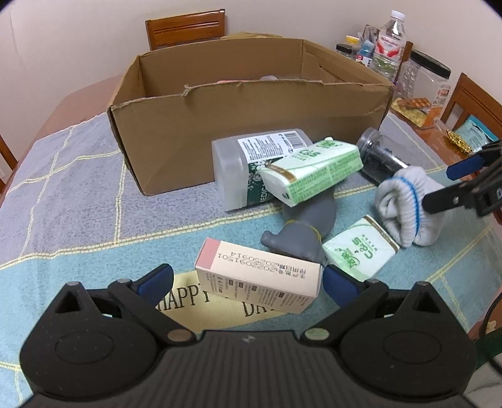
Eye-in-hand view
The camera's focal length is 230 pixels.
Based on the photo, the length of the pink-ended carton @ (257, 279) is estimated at 7.7 centimetres.
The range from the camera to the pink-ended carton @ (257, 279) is 13.5 centimetres.
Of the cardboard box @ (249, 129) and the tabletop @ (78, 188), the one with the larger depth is the tabletop.
